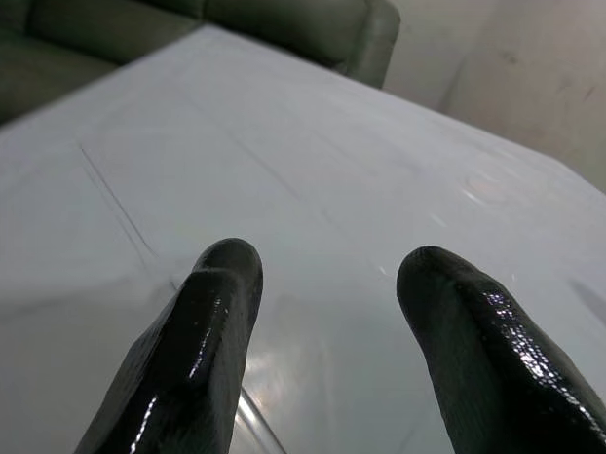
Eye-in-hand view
[request] What's the spatial distance between the surface at (311,115) and the surface at (433,321)?
[reply] 38.3 centimetres
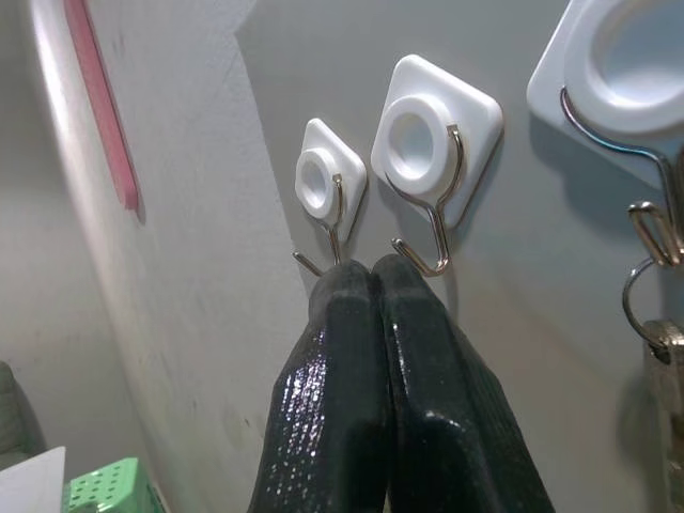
[request] What's the spatial distance between the surface at (635,455) and the surface at (601,441)?
[reply] 0.7 centimetres
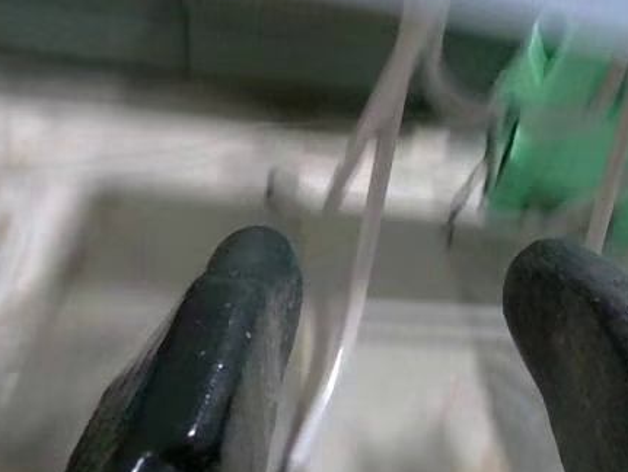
[request] What's the spatial distance between the surface at (452,465) and the surface at (18,385)?
[reply] 63.0 centimetres
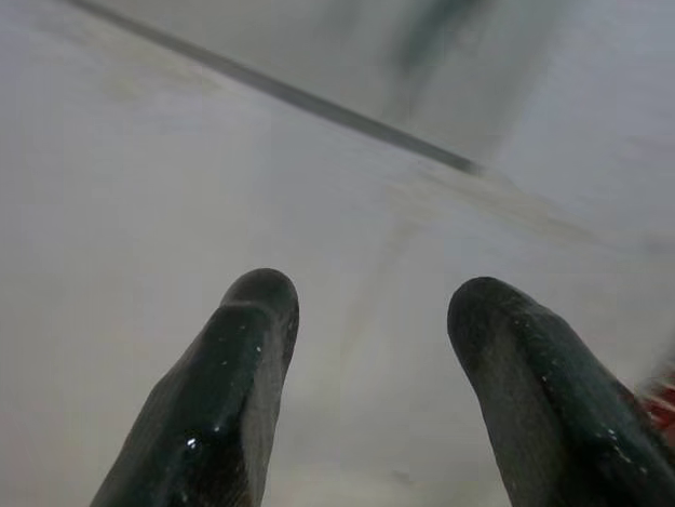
[request] What's the spatial distance between the surface at (514,238) and the surface at (186,197)?
[reply] 26.5 centimetres
